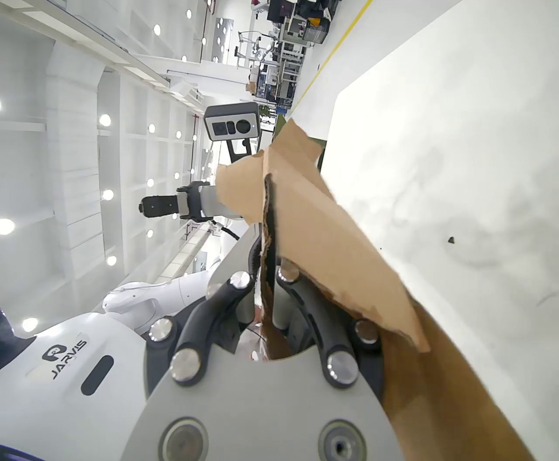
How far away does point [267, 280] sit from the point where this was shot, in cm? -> 10.5 centimetres
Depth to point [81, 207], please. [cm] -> 363.4 centimetres
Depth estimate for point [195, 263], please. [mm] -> 6106 millimetres
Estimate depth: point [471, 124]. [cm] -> 20.0 centimetres
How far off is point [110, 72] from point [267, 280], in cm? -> 557.4 centimetres
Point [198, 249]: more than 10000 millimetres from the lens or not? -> no
